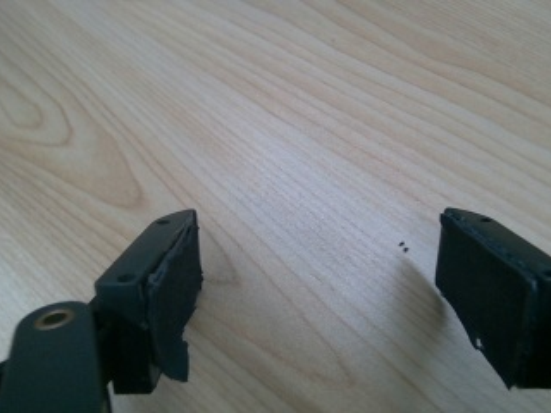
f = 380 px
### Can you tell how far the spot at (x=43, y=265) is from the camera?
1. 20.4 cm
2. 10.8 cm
2.

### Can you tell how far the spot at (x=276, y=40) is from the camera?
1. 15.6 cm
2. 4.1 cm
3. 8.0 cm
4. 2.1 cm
1.

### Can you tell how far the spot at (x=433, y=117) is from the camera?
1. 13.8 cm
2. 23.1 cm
1.

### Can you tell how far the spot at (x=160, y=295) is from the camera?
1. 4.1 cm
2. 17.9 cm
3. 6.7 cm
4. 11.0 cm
3.

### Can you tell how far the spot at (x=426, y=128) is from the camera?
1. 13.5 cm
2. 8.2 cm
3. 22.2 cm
1.

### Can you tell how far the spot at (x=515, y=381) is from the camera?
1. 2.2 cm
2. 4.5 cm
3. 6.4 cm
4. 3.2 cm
3.

